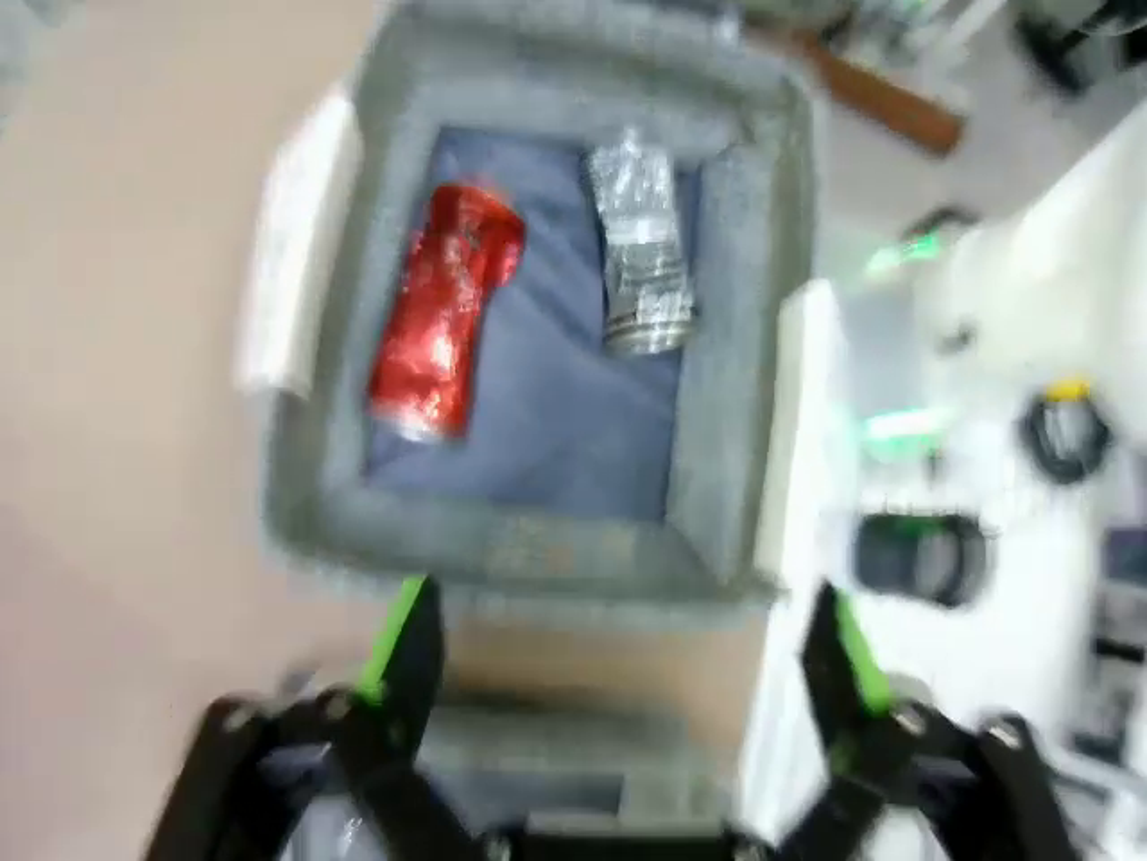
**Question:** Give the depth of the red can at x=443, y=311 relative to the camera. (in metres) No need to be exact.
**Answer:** 0.29m.

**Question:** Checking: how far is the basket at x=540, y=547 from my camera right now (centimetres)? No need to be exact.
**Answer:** 32cm.

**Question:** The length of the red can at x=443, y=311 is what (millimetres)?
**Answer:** 129mm.

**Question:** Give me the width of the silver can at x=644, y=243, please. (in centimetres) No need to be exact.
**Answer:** 4cm.

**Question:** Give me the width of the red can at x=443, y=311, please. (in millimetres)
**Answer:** 42mm.

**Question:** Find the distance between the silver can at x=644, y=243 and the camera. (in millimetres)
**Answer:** 329mm.

